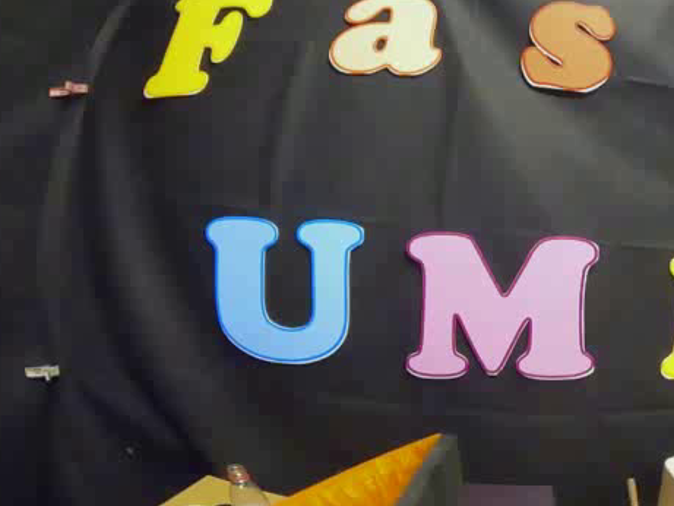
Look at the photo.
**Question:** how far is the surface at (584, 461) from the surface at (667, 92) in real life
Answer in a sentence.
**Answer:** The distance separating the surface at (667, 92) and the surface at (584, 461) is roughly 945 mm.

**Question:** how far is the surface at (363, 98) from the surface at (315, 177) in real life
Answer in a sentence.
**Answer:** The distance separating the surface at (315, 177) and the surface at (363, 98) is roughly 213 mm.

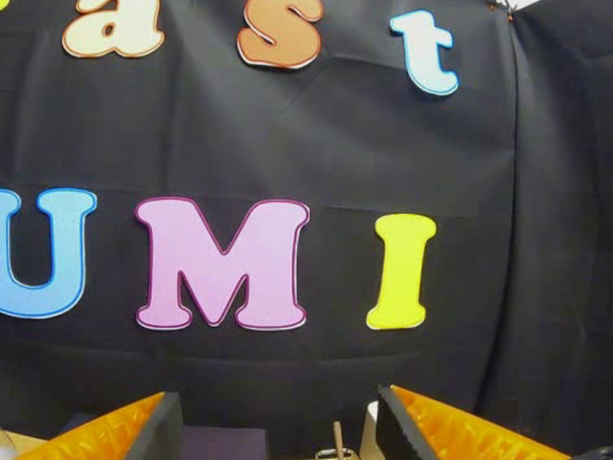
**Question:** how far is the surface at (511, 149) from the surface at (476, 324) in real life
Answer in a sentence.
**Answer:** The distance separating the surface at (476, 324) and the surface at (511, 149) is roughly 599 mm.

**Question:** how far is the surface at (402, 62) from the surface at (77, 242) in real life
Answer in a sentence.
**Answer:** The distance separating the surface at (77, 242) and the surface at (402, 62) is roughly 975 mm.

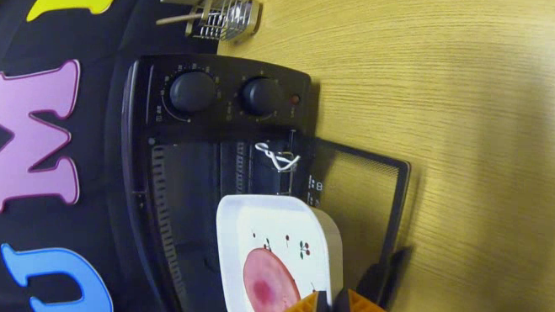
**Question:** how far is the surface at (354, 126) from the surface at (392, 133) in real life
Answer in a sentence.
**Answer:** The distance separating the surface at (392, 133) and the surface at (354, 126) is roughly 43 mm.

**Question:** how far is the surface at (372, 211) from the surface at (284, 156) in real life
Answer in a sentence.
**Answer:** The distance separating the surface at (284, 156) and the surface at (372, 211) is roughly 105 mm.

